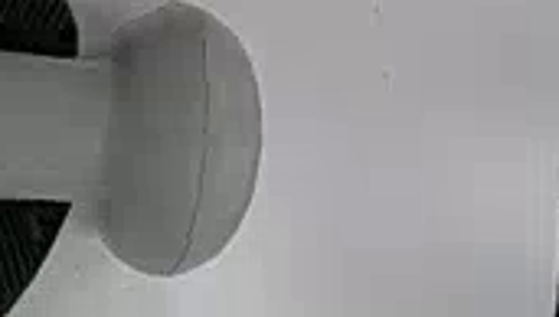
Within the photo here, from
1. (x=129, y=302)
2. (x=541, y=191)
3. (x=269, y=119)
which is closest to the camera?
(x=129, y=302)

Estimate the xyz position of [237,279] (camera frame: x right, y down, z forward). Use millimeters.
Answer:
(-16, 45, 270)

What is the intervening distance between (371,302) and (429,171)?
0.241 ft

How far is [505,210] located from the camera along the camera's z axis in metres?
0.42

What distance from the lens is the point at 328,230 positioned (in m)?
0.31

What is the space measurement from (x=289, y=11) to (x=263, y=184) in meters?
0.07

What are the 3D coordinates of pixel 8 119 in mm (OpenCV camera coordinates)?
(-59, -9, 156)

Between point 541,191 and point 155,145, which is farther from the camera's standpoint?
point 541,191

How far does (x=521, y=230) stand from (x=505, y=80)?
0.10 m

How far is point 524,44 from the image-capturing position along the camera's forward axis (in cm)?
42.6

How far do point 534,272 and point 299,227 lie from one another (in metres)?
0.24

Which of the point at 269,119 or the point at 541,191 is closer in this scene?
the point at 269,119

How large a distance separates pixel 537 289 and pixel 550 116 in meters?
0.11

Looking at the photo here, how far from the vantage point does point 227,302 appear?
268mm

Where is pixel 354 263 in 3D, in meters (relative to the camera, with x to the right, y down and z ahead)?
(0.034, 0.046, 0.321)

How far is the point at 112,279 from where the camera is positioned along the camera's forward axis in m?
0.23

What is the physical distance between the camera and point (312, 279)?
0.30 m

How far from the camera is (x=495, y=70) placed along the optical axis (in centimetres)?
40.0

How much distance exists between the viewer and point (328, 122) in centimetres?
29.9

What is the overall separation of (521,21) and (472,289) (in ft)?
0.53

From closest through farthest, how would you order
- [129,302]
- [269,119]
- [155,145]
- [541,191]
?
1. [155,145]
2. [129,302]
3. [269,119]
4. [541,191]

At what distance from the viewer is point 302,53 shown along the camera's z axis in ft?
0.93
